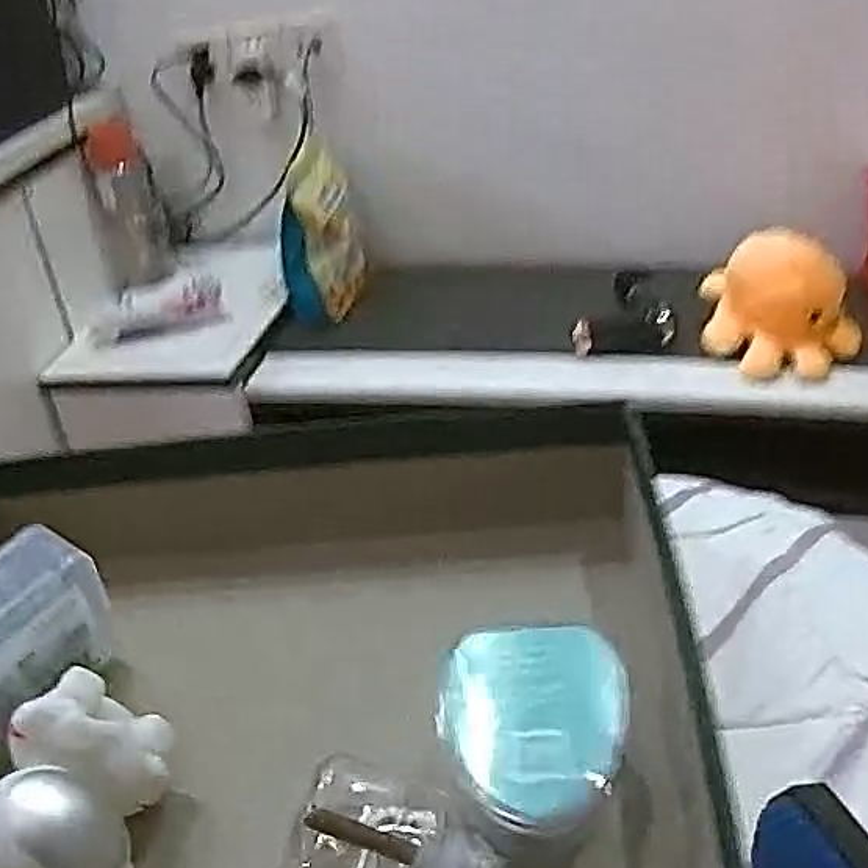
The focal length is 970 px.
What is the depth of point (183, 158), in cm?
141.6
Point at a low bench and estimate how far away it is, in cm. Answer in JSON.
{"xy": [673, 374], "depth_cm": 105.4}
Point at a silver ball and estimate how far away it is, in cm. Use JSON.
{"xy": [49, 834], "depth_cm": 25.2}
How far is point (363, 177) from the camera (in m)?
1.37
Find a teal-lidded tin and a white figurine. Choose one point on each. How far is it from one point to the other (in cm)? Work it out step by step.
Teal-lidded tin: at (529, 717), depth ~ 26.4 cm
White figurine: at (94, 737), depth ~ 27.2 cm
Gap in the image plane ~ 12.5 cm
Depth gap = 27.2 - 26.4 = 0.8 cm
Distance = sqrt(gap in the image plane**2 + depth gap**2) = sqrt(12.5**2 + 0.8**2) = 12.5 cm
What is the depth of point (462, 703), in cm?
27.1
